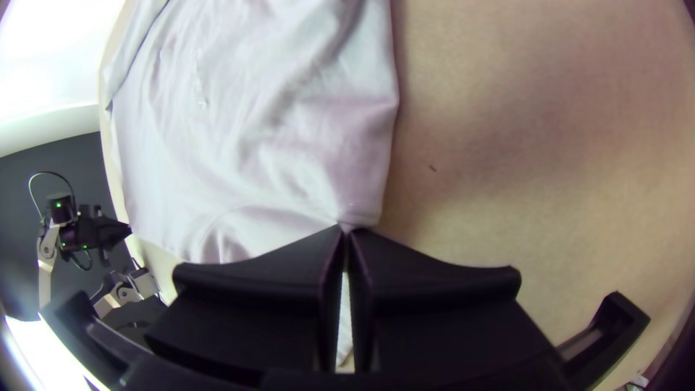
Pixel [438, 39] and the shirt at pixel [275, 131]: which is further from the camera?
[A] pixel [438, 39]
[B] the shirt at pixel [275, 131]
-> B
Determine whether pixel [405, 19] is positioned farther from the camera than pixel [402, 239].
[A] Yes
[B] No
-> B
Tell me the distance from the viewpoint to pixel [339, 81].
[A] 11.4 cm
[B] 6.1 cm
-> A
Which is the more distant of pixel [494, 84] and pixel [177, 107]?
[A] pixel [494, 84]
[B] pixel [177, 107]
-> B
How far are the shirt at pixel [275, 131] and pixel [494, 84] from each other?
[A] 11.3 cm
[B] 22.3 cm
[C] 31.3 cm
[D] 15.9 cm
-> A
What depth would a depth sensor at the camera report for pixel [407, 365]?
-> 2.7 cm
